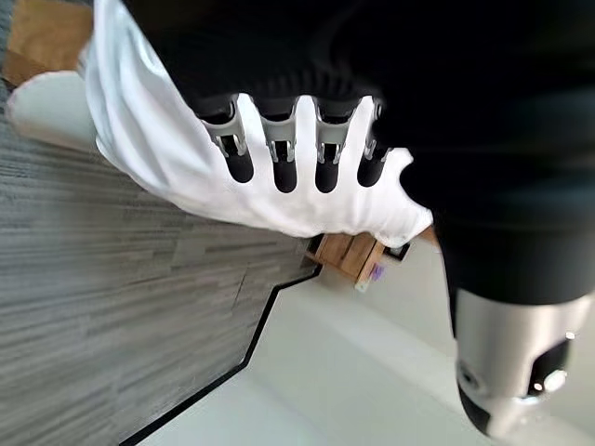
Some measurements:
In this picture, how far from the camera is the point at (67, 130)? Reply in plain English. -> The estimated depth of the point at (67, 130) from the camera is 34.6 centimeters.
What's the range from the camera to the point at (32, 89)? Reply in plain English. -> The distance from the camera to the point at (32, 89) is 33.4 centimeters.
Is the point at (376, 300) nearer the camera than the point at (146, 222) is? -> No.
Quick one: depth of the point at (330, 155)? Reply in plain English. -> Relative to the camera, the point at (330, 155) sits at a depth of 15.6 centimeters.
